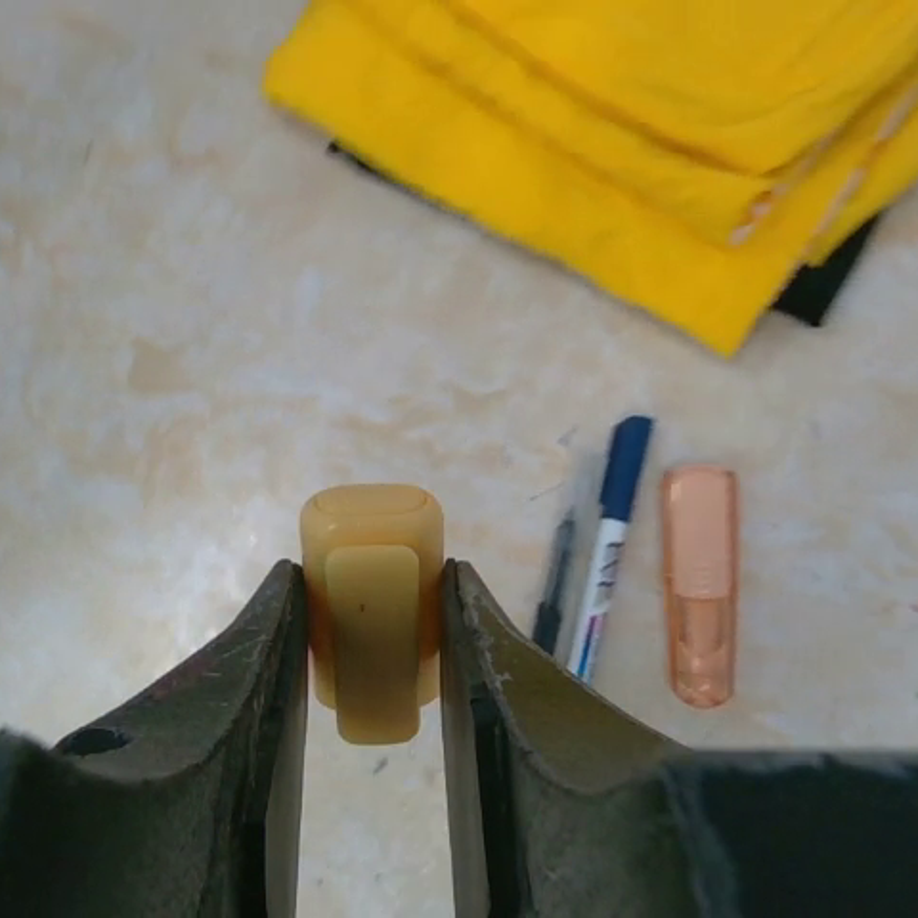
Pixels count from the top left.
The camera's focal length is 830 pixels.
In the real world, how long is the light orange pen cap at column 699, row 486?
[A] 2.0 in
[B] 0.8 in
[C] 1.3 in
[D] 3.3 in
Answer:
[D]
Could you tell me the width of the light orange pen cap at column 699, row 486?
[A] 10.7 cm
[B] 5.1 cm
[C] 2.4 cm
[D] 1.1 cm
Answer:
[C]
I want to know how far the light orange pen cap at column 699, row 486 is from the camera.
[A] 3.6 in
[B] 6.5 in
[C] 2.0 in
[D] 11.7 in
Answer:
[D]
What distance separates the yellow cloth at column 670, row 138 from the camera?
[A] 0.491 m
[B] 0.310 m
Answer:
[B]
